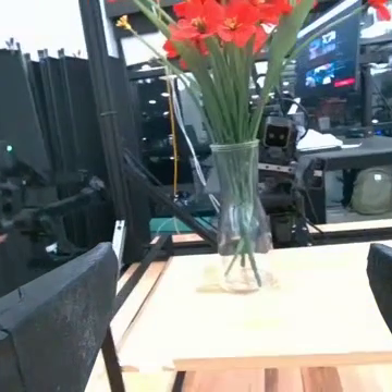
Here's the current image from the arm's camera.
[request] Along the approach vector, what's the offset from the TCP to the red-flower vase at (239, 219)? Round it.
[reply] About 21cm.
